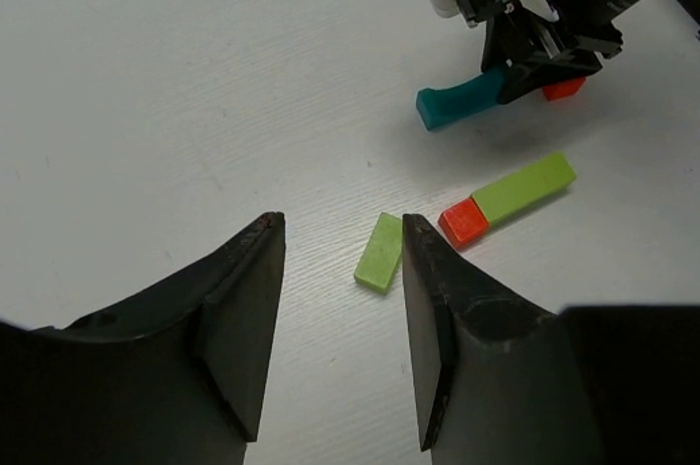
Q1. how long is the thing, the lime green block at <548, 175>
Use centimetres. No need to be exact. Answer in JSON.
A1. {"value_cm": 7}

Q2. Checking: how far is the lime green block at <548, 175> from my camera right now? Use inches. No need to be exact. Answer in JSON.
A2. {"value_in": 15}

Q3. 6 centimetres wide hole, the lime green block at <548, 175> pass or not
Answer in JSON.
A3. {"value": true}

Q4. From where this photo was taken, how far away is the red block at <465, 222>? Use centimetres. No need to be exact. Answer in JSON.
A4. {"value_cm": 37}

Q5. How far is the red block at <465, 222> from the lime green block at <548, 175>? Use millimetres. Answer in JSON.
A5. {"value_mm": 71}

